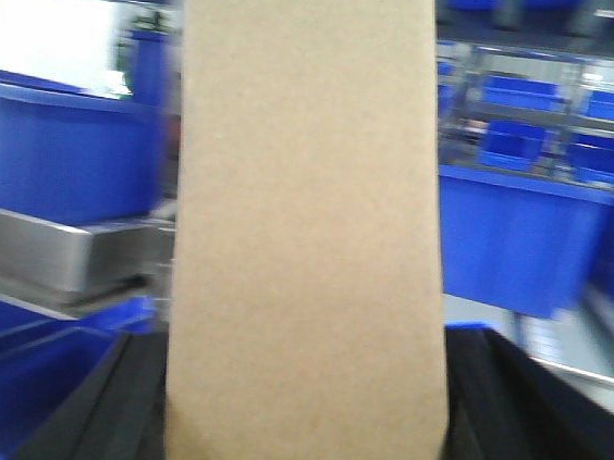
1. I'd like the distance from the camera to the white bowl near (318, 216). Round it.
not in this picture
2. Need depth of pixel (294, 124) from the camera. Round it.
3 inches
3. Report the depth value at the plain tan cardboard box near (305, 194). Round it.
3 inches
